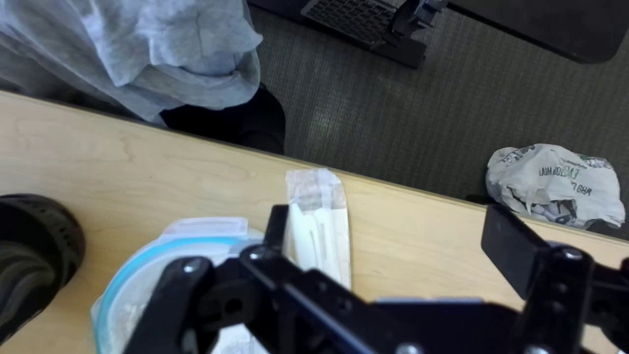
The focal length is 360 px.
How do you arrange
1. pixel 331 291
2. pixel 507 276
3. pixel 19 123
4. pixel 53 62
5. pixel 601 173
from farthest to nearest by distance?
pixel 601 173 → pixel 19 123 → pixel 53 62 → pixel 507 276 → pixel 331 291

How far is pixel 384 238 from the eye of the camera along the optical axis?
0.352 m

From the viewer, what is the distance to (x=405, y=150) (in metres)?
1.128

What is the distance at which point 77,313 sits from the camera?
0.337 m

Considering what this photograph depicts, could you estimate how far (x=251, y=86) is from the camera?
1.002ft

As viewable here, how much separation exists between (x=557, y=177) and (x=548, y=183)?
3.2 cm

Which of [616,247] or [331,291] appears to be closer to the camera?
[331,291]

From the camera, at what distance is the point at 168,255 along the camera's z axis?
0.252 metres

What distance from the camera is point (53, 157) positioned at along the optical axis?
12.15 inches

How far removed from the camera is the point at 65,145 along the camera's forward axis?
0.308 metres

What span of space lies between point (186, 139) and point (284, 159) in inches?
3.45

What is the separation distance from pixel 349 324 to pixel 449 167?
115.9 centimetres

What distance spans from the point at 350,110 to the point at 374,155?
15.7 centimetres

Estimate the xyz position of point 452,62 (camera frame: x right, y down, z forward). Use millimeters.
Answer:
(409, -349, 1090)

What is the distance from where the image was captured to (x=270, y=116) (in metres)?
0.415

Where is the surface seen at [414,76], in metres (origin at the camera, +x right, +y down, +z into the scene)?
(0.292, -0.304, 1.083)

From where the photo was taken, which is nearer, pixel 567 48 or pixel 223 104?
pixel 223 104

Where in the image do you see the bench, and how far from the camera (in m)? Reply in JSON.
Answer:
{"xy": [417, 246], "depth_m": 0.357}
